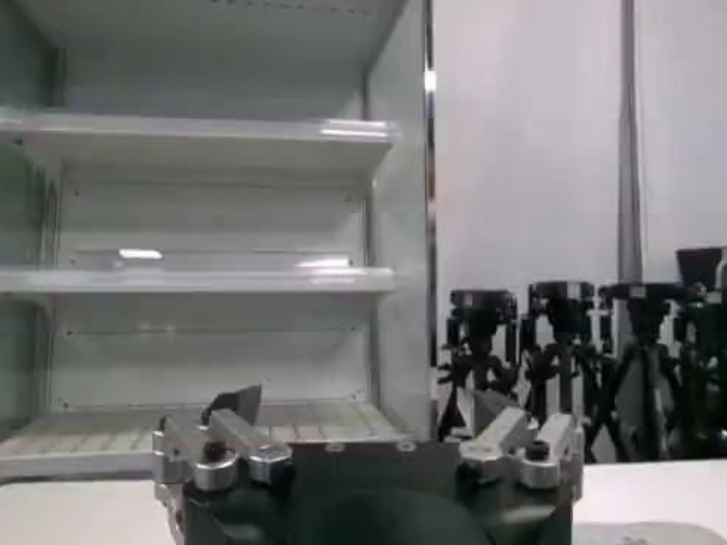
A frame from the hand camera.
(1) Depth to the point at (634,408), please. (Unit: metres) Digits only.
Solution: 1.512
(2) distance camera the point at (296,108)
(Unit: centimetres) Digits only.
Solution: 152.5
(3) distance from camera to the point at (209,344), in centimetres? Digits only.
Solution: 136.7
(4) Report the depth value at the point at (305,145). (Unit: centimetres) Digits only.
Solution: 121.6
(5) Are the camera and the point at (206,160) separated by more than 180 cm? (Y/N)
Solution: N
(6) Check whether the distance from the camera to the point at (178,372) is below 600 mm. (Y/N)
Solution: N
